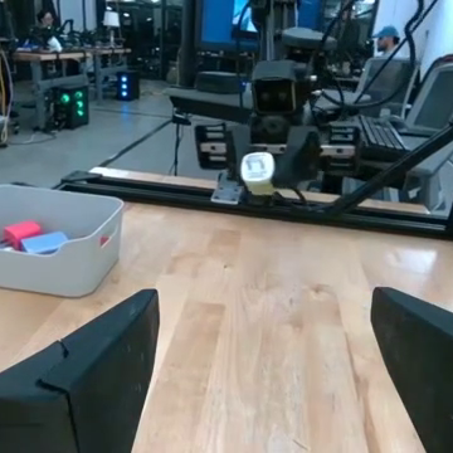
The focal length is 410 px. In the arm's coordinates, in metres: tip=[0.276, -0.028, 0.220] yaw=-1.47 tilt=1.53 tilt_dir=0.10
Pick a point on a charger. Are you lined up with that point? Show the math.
Charger: pixel (256, 170)
Going straight down, the gripper lands: below the image
Offset right in the image ≈ 0.020 m
Offset up in the image ≈ 0.287 m
Image right, in the arm's axes = (cos(yaw), sin(yaw)) = (cos(-1.47), sin(-1.47)) = (0.101, -0.995)
Image up, in the arm's axes = (-sin(yaw), cos(yaw)) = (0.995, 0.101)
Move = offset right × image right + offset up × image up = 0.020 × (0.101, -0.995) + 0.287 × (0.995, 0.101) = (0.288, 0.009) m
Goal = tip + move = (0.276, -0.028) + (0.288, 0.009) = (0.564, -0.019) m
Length of the move = √(0.288² + 0.009²) = 0.288 m
Lined up (within 0.02 m)? 0.288 ≥ 0.02, so no
